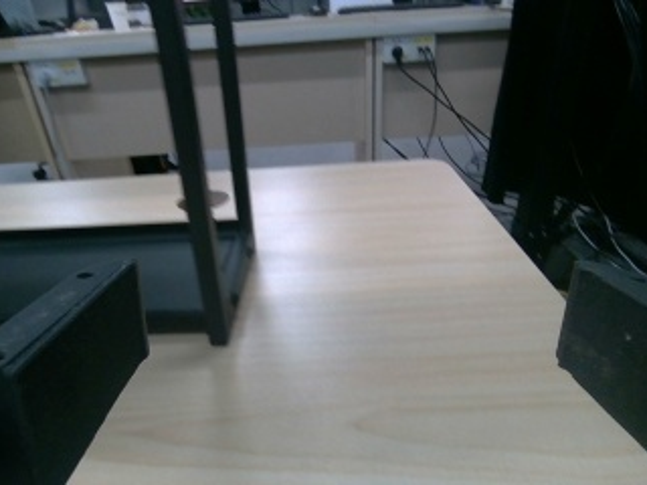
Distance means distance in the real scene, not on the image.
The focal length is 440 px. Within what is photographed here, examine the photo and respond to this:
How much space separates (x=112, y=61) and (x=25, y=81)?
0.26 meters

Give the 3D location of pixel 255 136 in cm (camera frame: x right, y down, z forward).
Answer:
(-21.1, -33.0, 136.6)

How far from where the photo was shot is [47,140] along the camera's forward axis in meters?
1.31

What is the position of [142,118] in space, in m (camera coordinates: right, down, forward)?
(-0.544, -0.374, 1.307)

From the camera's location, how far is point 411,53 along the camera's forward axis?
4.269 feet

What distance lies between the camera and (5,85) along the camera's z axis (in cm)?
123.1

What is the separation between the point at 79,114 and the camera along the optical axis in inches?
50.51

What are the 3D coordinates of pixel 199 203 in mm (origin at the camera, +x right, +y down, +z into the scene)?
(-68, -21, 237)

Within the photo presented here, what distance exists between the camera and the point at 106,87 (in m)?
1.26

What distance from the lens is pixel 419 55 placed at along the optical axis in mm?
1306

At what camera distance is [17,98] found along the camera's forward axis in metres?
1.25

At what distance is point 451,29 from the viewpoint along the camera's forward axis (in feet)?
4.19

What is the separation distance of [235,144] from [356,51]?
3.469 feet

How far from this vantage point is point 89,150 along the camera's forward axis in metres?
1.34
